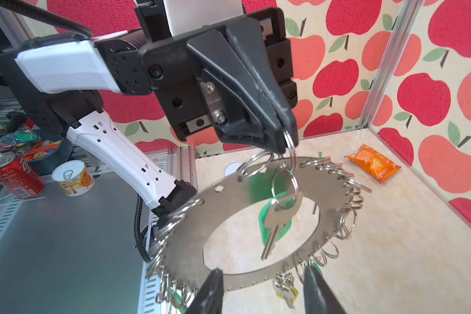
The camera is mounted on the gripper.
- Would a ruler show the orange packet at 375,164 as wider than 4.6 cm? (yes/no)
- Yes.
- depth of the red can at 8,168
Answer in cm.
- 53.3 cm.
